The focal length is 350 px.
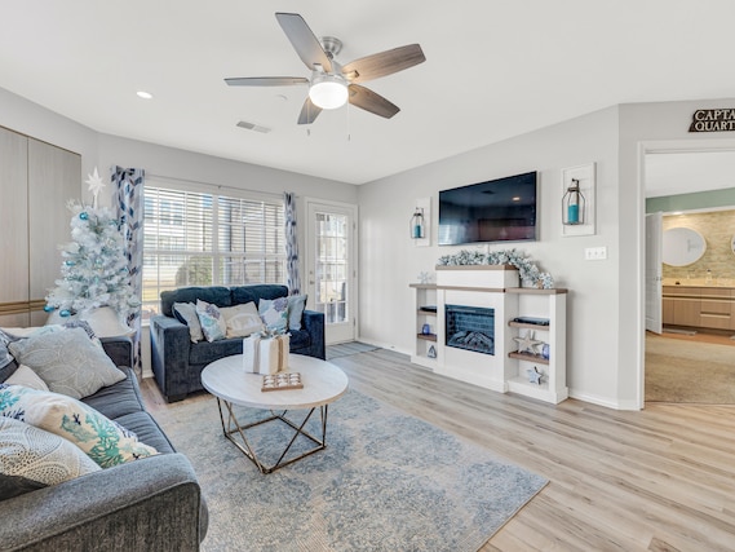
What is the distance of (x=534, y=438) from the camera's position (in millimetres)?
2504

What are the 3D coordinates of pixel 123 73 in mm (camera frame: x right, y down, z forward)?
(-1738, -1442, 2485)

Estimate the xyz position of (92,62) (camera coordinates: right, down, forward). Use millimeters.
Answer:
(-1865, -1443, 2364)

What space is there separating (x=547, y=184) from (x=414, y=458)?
9.24ft

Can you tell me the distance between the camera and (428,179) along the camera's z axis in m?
4.67

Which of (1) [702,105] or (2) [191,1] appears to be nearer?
(2) [191,1]

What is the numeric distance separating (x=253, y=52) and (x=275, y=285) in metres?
2.82

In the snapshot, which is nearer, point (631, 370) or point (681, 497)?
point (681, 497)

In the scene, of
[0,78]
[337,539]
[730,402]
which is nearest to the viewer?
[337,539]

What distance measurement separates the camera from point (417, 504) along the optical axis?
1.80 meters

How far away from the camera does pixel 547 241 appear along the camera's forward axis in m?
3.49

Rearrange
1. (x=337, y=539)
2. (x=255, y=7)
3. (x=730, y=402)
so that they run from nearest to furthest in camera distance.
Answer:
(x=337, y=539)
(x=255, y=7)
(x=730, y=402)

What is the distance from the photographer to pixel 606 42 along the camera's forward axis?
2.16 metres

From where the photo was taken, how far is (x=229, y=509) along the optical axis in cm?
174

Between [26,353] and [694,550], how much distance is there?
326cm

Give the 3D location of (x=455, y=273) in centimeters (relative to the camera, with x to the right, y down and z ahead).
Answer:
(98, -3, 395)

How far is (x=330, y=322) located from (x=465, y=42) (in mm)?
4145

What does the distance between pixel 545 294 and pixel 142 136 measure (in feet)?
14.2

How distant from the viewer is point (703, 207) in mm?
6101

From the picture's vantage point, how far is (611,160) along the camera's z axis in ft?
10.00

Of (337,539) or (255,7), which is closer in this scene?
(337,539)

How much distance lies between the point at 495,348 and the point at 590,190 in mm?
1683

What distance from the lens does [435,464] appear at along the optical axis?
7.09ft
